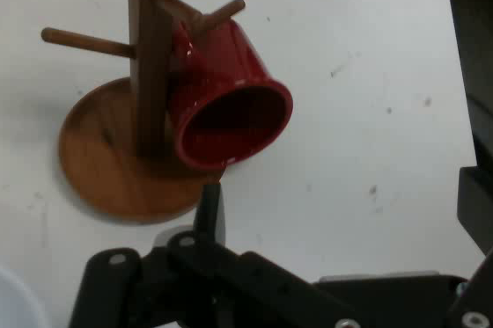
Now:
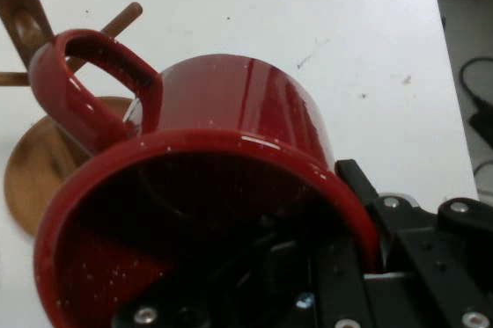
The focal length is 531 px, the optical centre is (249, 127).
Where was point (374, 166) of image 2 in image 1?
[397, 175]
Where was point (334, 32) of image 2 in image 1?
[364, 48]
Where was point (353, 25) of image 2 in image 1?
[381, 43]
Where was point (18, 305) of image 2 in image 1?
[64, 263]
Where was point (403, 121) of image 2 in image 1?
[423, 138]
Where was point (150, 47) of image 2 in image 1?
hidden
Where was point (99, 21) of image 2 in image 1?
hidden
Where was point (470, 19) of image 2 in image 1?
hidden
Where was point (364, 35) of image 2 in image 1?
[391, 54]
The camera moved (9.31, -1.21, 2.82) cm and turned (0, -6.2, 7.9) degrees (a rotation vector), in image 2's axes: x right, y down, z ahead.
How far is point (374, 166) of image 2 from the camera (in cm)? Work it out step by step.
Match in image 1: (397, 175)
Lens distortion: small
Without the rotation = (397, 175) rotated by (0, 6.2, -7.9) degrees = (466, 151)
Disparity in x = 466 - 374 = 92 px
Pixels from centre = 466 - 249 = 217 px
Depth = (focal length × move right - pixels from centre × move ahead) / disparity = (531 × 9.31 - 217 × 2.82) / 92 = (4943.61 - 611.94) / 92 = 4331.67 / 92 = 47.1 cm
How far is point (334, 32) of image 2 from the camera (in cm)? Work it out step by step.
Match in image 1: (364, 48)
Lens distortion: small
Without the rotation = (364, 48) rotated by (0, 6.2, -7.9) degrees = (413, 26)
Disparity in x = 413 - 334 = 79 px
Pixels from centre = 413 - 249 = 164 px
Depth = (focal length × move right - pixels from centre × move ahead) / disparity = (531 × 9.31 - 164 × 2.82) / 79 = (4943.61 - 462.48) / 79 = 4481.13 / 79 = 56.7 cm
